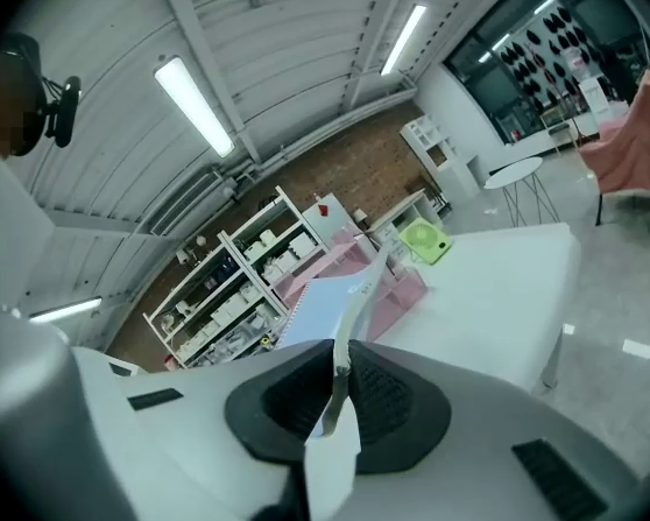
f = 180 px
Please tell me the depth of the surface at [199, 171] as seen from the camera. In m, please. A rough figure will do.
2.1m.

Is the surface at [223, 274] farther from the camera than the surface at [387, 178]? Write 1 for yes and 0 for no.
0

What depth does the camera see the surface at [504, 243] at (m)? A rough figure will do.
0.3m.

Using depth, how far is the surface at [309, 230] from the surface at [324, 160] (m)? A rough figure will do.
1.6m.

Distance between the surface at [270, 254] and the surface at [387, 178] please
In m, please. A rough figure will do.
2.5m.

